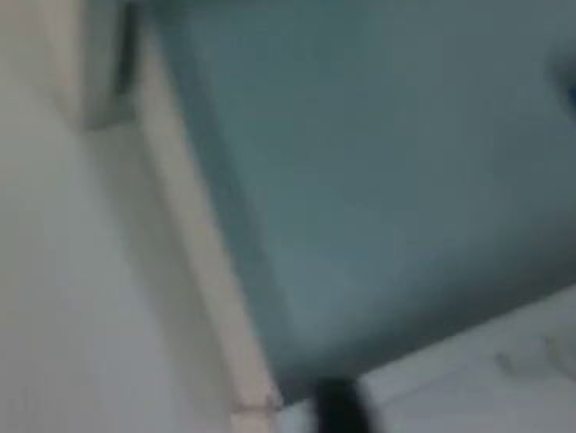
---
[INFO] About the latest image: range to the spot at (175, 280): 40.0 centimetres
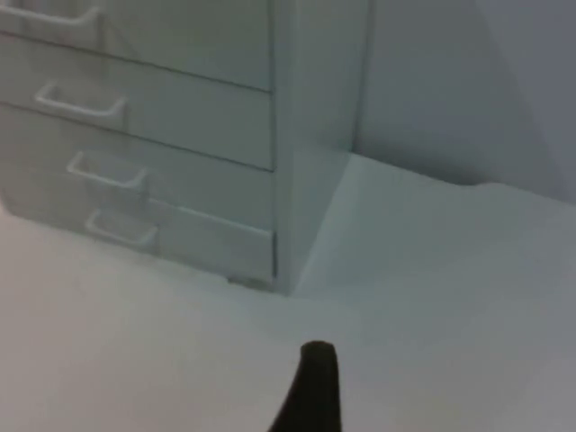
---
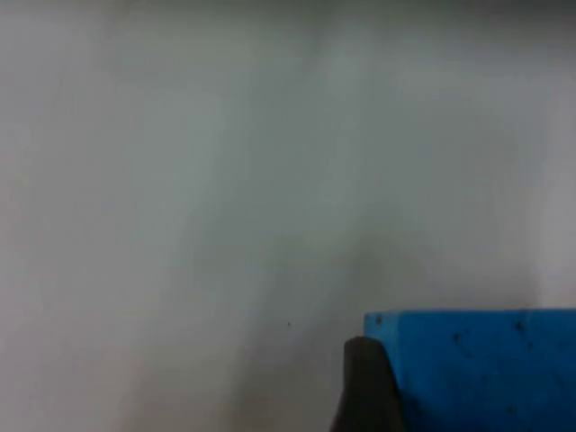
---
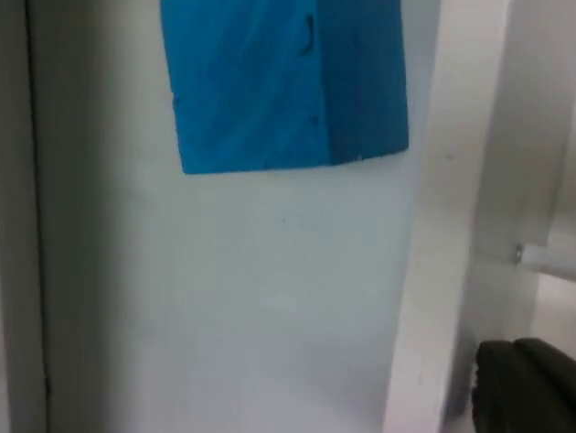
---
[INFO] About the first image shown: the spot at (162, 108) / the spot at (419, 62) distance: 14.2 centimetres
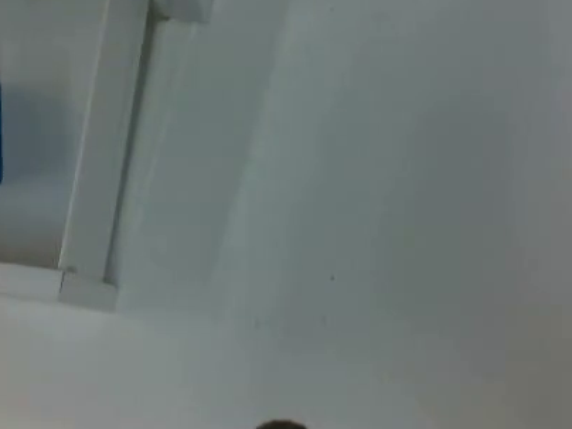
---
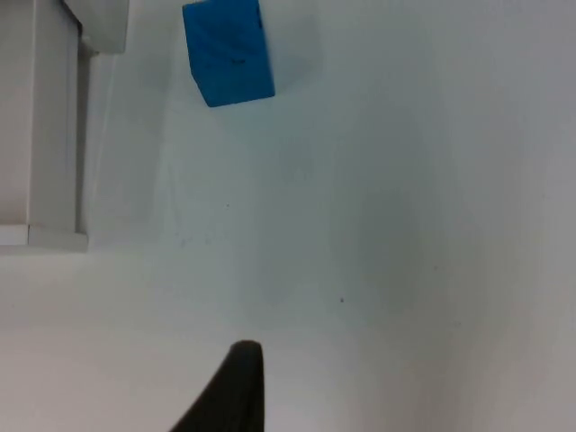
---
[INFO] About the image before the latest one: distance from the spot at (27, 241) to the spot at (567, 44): 26.7 centimetres
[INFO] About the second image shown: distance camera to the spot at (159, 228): 55.7 centimetres
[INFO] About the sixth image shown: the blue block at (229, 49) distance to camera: 34.8 centimetres
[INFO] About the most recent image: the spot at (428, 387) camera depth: 33.9 centimetres
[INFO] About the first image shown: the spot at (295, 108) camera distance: 43.7 centimetres
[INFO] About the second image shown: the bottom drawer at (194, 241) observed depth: 55.4 centimetres
